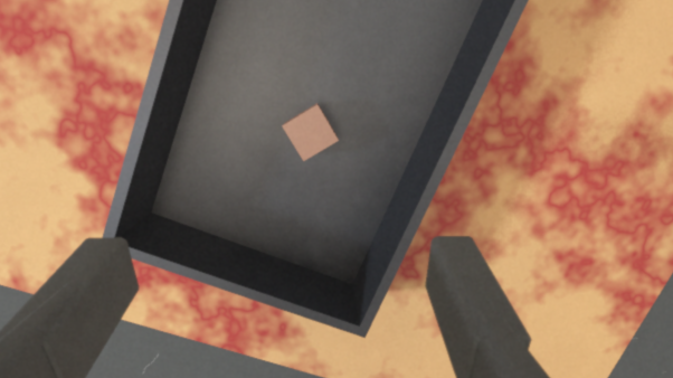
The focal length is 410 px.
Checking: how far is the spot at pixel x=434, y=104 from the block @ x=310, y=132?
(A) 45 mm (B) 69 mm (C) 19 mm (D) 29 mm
(B)

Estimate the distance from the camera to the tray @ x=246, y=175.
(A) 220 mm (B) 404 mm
(A)

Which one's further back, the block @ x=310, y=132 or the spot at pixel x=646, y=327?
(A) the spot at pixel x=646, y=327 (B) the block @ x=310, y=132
(A)

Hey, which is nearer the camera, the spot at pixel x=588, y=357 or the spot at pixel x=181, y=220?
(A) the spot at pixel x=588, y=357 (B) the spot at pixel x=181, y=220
(B)

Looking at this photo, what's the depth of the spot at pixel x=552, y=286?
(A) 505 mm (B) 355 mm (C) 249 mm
(C)

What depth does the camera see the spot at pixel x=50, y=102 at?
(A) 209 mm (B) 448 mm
(A)

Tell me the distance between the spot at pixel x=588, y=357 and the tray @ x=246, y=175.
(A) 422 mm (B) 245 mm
(B)

